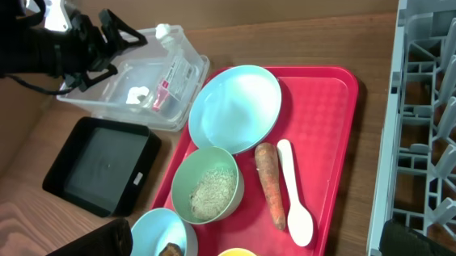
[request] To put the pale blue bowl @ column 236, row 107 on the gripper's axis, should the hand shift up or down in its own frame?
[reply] It's down in the gripper's frame.
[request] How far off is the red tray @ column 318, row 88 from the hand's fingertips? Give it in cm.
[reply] Roughly 37.4 centimetres.
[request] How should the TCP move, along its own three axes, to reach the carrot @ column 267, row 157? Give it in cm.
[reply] In the end effector's own frame, reaching the carrot @ column 267, row 157 takes a move of 1.5 centimetres to the right, 11.7 centimetres down and 26.6 centimetres forward.
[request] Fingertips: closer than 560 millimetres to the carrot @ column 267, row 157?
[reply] Yes.
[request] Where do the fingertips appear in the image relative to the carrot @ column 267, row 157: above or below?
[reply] In the image, the fingertips are below the carrot @ column 267, row 157.
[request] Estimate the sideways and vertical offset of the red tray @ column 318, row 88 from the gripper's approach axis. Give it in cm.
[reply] It's 10.2 centimetres to the right and 3.8 centimetres down.
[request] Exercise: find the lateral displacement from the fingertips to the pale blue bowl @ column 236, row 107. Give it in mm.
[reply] About 39 millimetres to the left.
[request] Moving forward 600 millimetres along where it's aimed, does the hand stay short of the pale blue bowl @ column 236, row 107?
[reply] No.
